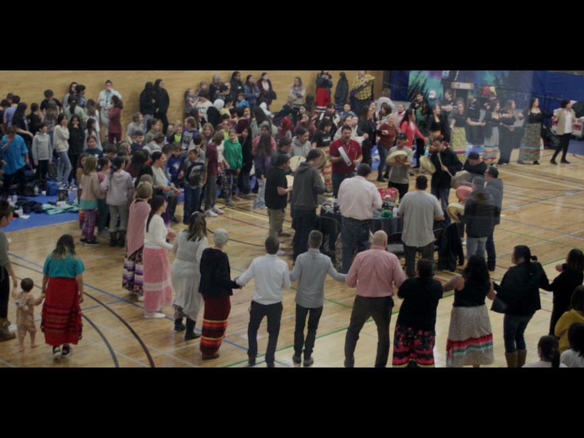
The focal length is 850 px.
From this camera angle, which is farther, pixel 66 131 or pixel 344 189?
pixel 66 131

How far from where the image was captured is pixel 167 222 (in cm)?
1289

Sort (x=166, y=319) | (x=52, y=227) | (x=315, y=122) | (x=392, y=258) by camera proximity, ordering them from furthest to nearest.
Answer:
(x=315, y=122), (x=52, y=227), (x=166, y=319), (x=392, y=258)

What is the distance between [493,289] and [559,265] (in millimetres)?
789

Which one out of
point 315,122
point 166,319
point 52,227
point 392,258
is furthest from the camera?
point 315,122

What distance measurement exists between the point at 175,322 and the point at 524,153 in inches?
475

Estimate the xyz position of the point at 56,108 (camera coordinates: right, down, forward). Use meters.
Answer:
(-4.37, -2.05, 15.76)

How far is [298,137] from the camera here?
14023mm

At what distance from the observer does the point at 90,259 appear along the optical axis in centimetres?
1180

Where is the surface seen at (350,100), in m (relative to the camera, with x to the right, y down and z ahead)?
(1.58, -3.21, 22.99)

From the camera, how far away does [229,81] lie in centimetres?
2181

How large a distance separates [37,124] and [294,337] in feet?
28.5

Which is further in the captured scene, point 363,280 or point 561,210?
point 561,210

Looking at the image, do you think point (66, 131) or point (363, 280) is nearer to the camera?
point (363, 280)

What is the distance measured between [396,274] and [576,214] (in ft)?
26.9

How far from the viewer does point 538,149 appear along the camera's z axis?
19.1m

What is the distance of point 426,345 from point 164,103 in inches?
513

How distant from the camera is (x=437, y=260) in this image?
1175cm

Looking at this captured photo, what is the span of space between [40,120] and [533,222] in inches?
359

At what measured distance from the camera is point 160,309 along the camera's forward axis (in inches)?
388

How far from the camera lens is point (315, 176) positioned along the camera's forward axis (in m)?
10.8

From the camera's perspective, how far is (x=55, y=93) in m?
18.6

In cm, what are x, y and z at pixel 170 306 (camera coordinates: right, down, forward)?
(-145, 105, 1012)
